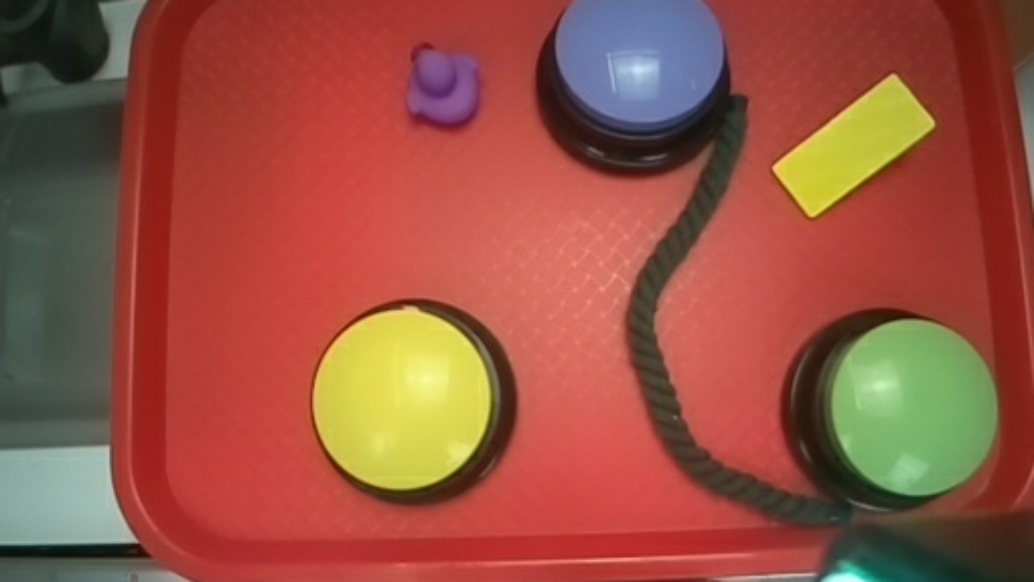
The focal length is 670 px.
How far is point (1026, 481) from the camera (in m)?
0.286
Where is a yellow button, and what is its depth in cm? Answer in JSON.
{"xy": [406, 398], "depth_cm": 25.7}
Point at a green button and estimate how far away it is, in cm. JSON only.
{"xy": [909, 406], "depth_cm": 25.7}
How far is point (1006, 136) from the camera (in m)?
0.296
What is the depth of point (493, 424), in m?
0.268
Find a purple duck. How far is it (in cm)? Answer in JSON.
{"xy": [445, 84], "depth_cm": 29.4}
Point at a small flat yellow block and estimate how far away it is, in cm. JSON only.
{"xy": [852, 144], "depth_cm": 29.6}
